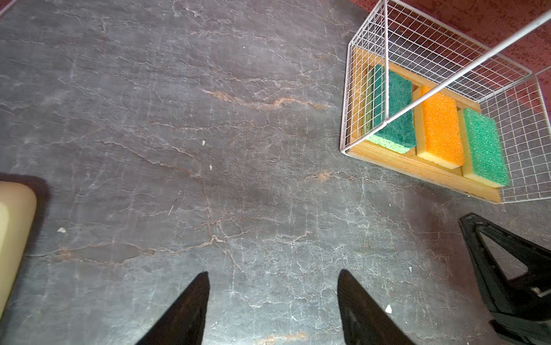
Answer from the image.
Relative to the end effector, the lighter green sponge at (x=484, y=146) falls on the right.
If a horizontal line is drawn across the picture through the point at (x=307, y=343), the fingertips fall above it.
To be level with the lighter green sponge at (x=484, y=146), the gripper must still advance 23.9 cm.
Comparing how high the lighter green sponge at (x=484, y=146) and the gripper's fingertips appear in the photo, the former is higher.
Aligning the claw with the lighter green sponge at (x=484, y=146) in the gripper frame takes 35.4 cm to the right and 2.1 cm down.
